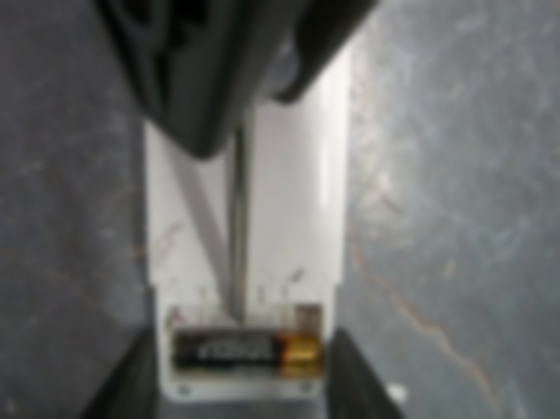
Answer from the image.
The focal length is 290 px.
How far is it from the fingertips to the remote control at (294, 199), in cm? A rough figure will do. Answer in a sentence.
I estimate 5 centimetres.
